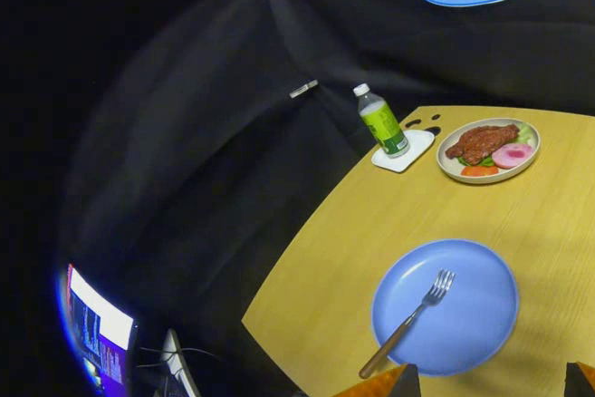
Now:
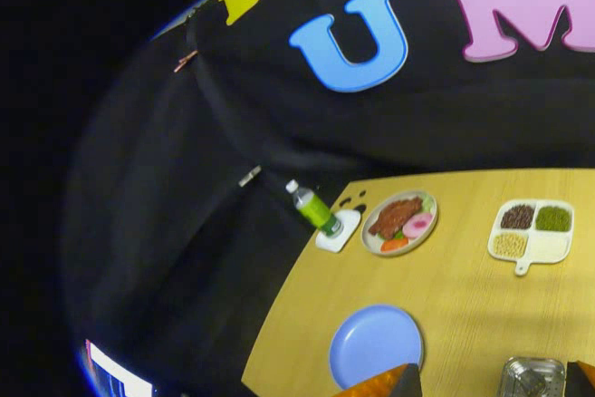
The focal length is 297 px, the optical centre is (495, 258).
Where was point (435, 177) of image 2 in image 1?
[530, 111]
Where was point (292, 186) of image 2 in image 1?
[361, 89]
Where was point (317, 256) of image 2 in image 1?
[372, 174]
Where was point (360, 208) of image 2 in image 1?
[434, 129]
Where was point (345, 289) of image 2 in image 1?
[405, 217]
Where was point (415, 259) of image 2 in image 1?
[507, 191]
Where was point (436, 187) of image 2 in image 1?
[534, 120]
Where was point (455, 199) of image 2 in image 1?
[558, 136]
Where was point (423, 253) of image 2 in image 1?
[519, 186]
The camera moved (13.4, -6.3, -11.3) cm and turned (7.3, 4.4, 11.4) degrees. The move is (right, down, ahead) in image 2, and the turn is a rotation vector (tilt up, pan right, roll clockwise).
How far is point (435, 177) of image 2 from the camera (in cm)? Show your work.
Match in image 1: (530, 111)
Lens distortion: too large to triangulate
Depth by eye ≈ 80.7 cm
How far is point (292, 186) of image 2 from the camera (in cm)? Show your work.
Match in image 1: (361, 89)
Lens distortion: too large to triangulate
Depth by eye ≈ 60.3 cm
